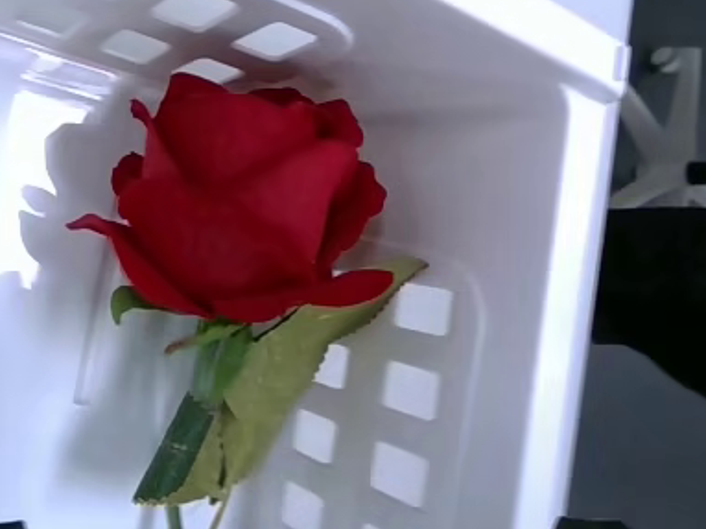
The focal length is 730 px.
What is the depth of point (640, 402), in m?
1.611
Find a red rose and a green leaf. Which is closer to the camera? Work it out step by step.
Red rose: pixel (262, 205), depth: about 19.4 cm
Green leaf: pixel (120, 312), depth: about 21.8 cm
Comparison: 19.4 < 21.8
Closer to the camera: red rose
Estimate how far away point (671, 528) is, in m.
1.676
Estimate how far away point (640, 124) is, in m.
1.578
